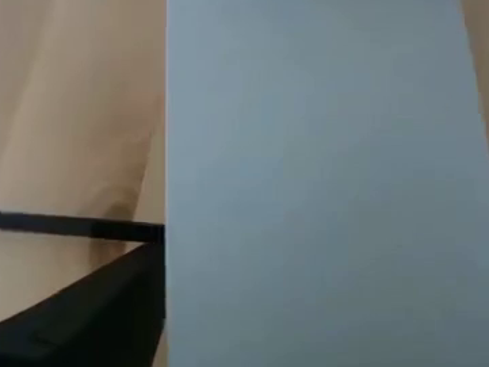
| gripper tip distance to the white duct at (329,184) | 4.2 cm |
